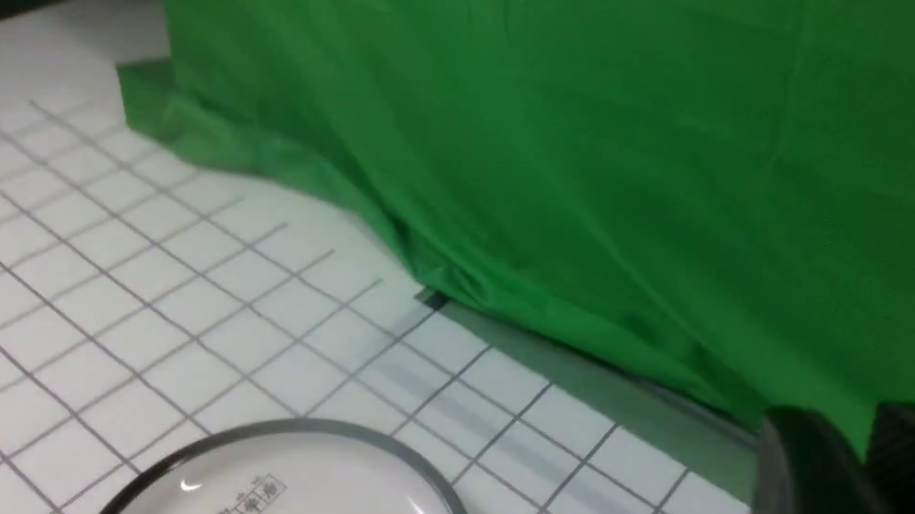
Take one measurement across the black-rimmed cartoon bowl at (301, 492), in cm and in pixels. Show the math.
Real size: about 16.2 cm
Edge pixels: (118, 494), (455, 494)
Size in the image = 455 - 118 = 337 px
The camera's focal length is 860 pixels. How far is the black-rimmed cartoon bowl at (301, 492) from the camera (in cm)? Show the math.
Depth = focal length * real size / size in the image = 860 * 16.2 / 337 = 41.3 cm
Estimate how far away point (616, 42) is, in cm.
46.3
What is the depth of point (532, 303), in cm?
55.4
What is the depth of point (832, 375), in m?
0.47
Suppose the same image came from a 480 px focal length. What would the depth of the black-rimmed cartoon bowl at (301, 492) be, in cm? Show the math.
Depth = focal length * real size / size in the image = 480 * 16.2 / 337 = 23.1 cm
